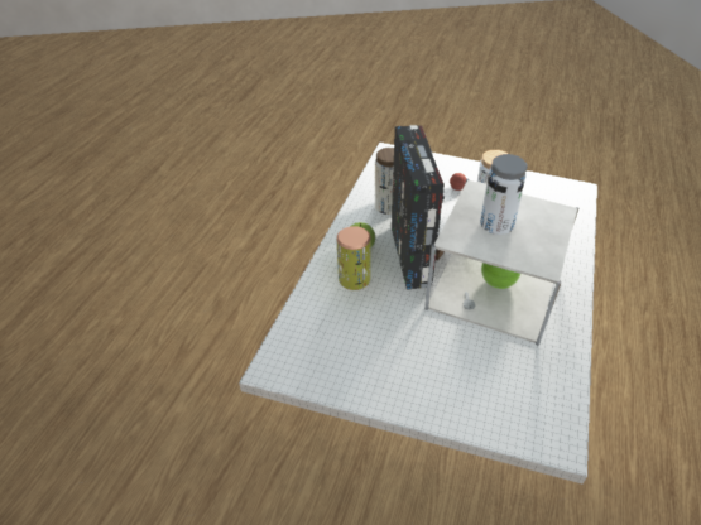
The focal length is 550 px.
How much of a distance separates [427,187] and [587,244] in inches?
19.63

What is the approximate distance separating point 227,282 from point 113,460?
0.77m

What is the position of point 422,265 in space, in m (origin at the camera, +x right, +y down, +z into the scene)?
(0.143, 0.006, 1.078)

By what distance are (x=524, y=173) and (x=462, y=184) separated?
439mm

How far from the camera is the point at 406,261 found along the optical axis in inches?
43.15

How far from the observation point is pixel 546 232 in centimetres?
98.4

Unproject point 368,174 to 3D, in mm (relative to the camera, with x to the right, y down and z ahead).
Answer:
(47, -226, 1415)

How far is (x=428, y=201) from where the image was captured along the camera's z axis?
0.96 meters

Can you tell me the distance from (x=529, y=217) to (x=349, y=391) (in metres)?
0.47

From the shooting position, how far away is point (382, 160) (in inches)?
47.13

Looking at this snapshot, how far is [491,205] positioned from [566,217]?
18.3 cm

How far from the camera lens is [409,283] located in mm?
1110

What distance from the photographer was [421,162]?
99.0 centimetres

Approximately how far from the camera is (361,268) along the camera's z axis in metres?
1.08

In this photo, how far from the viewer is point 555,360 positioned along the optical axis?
98.5 centimetres

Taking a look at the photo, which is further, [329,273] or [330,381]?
[329,273]

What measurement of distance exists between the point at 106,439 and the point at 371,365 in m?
1.18

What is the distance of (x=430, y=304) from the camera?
1084 millimetres

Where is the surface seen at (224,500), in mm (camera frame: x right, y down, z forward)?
(-361, 690, 1642)
